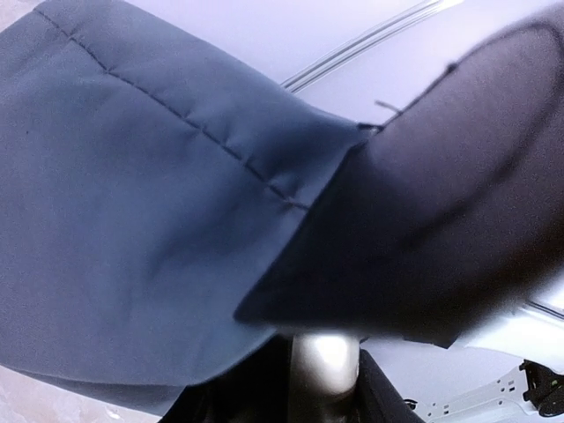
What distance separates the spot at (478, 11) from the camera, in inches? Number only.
19.8

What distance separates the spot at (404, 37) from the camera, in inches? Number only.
24.1

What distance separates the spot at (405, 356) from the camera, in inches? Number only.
25.1

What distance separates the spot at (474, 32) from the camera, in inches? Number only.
20.3

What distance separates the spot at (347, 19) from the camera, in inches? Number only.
22.6

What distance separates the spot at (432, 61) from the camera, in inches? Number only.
22.8

